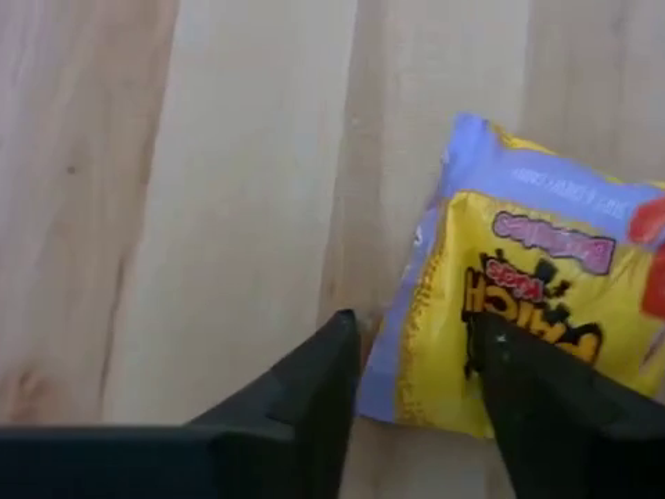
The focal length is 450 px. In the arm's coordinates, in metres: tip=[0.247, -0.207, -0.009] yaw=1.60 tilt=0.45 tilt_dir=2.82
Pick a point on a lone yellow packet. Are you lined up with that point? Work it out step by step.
Lone yellow packet: pixel (560, 312)
Going straight down, the gripper lands at: (418, 331)
Offset right in the picture ≈ 0.021 m
Offset up in the picture ≈ 0.006 m
Picture right, in the arm's axes = (cos(yaw), sin(yaw)) = (cos(1.60), sin(1.60)) = (-0.029, 1.000)
Picture up, in the arm's axes = (-sin(yaw), cos(yaw)) = (-1.000, -0.029)
Move = offset right × picture right + offset up × picture up = 0.021 × (-0.029, 1.000) + 0.006 × (-1.000, -0.029) = (-0.007, 0.021) m
Target = tip + move = (0.247, -0.207) + (-0.007, 0.021) = (0.240, -0.186) m
Length of the move = √((-0.007)² + 0.021²) = 0.022 m
Lined up (within 0.02 m)? 0.022 ≥ 0.02, so no
